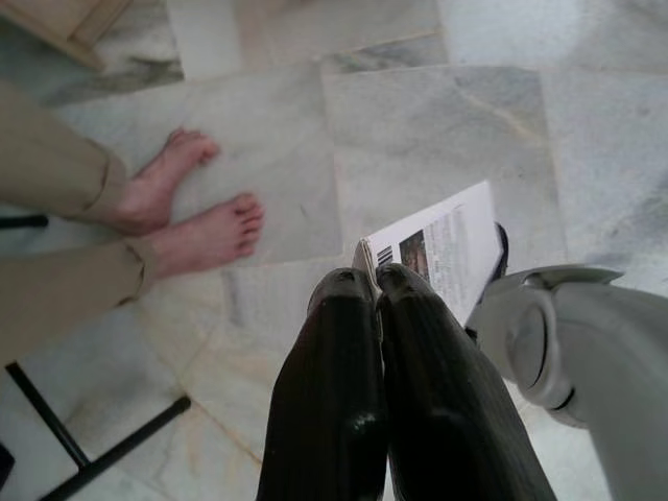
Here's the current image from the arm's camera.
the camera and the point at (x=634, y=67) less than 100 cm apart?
Yep.
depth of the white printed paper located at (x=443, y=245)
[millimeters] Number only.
193
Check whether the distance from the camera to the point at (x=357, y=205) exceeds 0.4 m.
Yep.
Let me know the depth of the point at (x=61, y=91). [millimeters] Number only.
790
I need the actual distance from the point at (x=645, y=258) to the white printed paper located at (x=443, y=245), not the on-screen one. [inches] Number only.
22.3
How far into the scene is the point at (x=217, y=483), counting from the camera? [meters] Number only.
0.708
